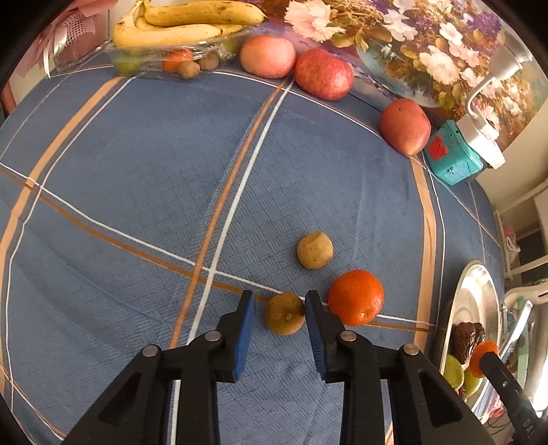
[request] Report the depth value at the spot at [336, 109]. Measure in mm. A rough figure will do.
[reply] 219
[request] Order the spot at [293, 127] and the spot at [224, 389] by distance to the camera: which is closest?
[reply] spot at [224, 389]
[request] Of the spot at [258, 202] and the spot at [176, 305], which is a longer way from the camera?
[reply] spot at [258, 202]
[request] What depth does the camera see the small brown fruit seen at [284, 314] at? Measure in mm. A rough figure will do.
[reply] 114
[request] How far does the camera sit from the spot at [333, 363]? Measure in mm. A rough figure will do.
[reply] 67
[request] distance camera the spot at [140, 170]
Measure in mm. A rough figure will do.
[reply] 132
[request] How far apart are the small brown fruit seen at [284, 314] and the spot at [140, 170] in real space, point to point? Measure in mm. A rough figure will do.
[reply] 148
